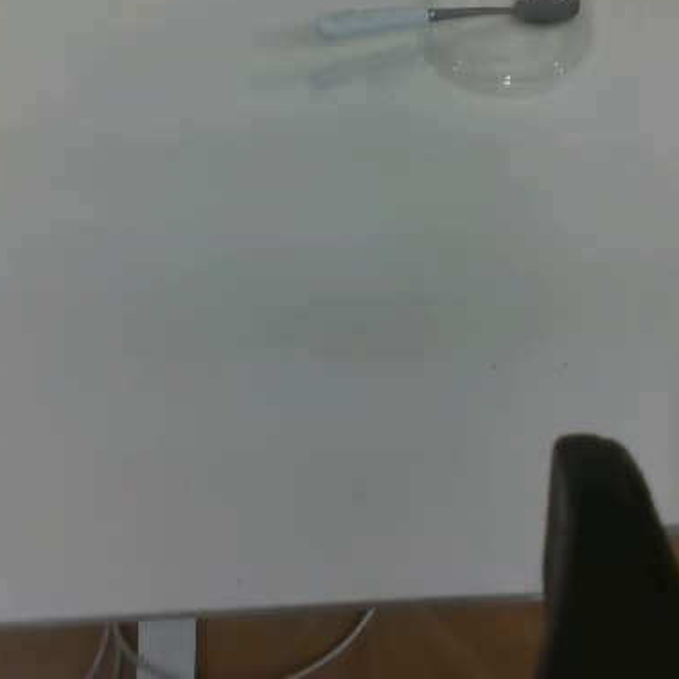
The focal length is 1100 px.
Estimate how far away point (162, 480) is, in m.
0.464
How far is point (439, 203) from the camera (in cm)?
51.9
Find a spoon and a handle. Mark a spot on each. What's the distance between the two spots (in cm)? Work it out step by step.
Spoon: at (550, 4), depth ~ 56.1 cm
Handle: at (338, 24), depth ~ 55.8 cm
Offset in the image plane ~ 10.8 cm
Depth offset = 56.1 - 55.8 = 0.3 cm
Straight-line distance = sqrt(offset in the image plane**2 + depth offset**2) = sqrt(10.8**2 + 0.3**2) = 10.8 cm
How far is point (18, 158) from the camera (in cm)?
52.9
